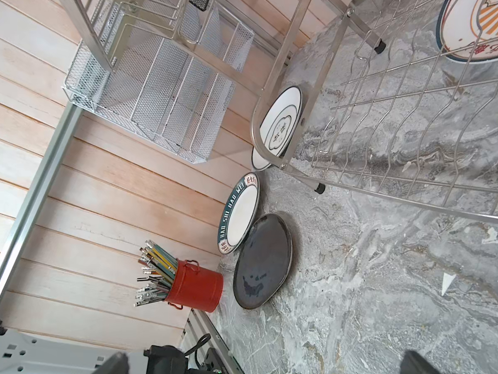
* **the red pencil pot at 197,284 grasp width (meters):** 0.111
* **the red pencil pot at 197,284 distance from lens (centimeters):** 62.5
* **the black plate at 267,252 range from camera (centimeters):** 51.1
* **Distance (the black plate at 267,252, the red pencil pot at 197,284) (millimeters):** 209
